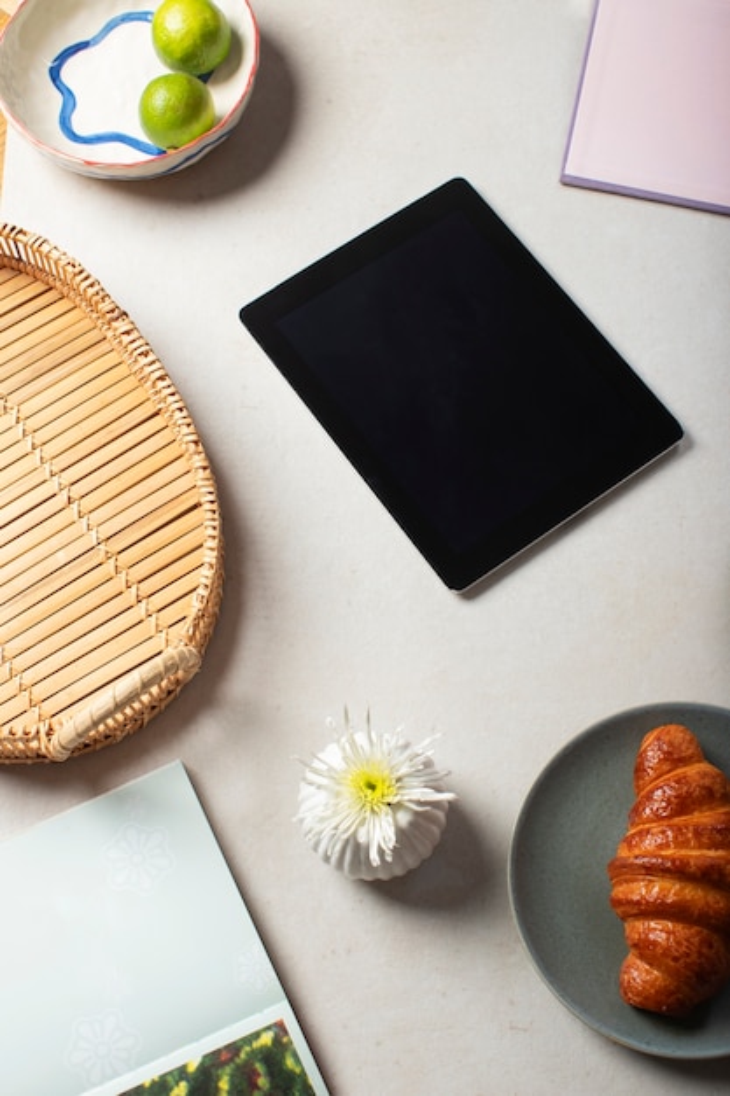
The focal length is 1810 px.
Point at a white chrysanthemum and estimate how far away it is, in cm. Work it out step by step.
Pixel: (373, 804)
Endpoints: (345, 713), (396, 874)
Span in the image = sqrt((396 - 345)^2 + (874 - 713)^2) = 169 px
Real span ≈ 10.0 cm
Distance from the camera = focal length * real span / span in the image = 1810 * 10.0 / 169 = 107.1 cm
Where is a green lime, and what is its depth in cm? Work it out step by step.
Pixel: (175, 109)
Endpoints: (149, 137), (202, 83)
Span in the image = sqrt((202 - 149)^2 + (137 - 83)^2) = 76 px
Real span ≈ 5.1 cm
Distance from the camera = focal length * real span / span in the image = 1810 * 5.1 / 76 = 121.5 cm
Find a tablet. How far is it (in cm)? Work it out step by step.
Pixel: (461, 382)
Endpoints: (321, 259), (597, 498)
Span in the image = sqrt((597 - 321)^2 + (498 - 259)^2) = 365 px
Real span ≈ 24.7 cm
Distance from the camera = focal length * real span / span in the image = 1810 * 24.7 / 365 = 122.5 cm
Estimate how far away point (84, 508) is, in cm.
120.3
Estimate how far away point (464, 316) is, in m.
1.238
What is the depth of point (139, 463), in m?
1.209
